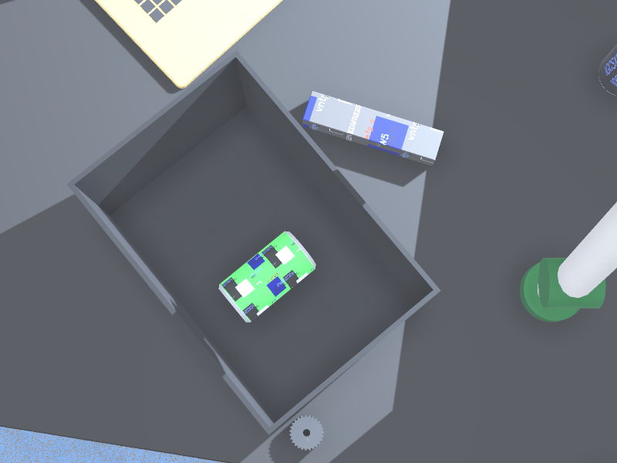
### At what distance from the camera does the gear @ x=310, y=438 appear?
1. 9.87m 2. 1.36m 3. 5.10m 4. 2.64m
2.

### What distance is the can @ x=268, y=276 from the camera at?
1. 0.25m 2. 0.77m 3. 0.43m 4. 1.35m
4.

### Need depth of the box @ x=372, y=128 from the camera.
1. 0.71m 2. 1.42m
2.

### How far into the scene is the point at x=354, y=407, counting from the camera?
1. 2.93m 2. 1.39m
2.

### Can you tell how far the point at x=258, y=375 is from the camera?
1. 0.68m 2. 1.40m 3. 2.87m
2.

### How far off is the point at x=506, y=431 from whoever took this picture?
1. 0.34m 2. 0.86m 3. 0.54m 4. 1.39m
4.

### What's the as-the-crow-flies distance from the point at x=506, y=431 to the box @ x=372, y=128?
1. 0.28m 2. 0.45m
2.

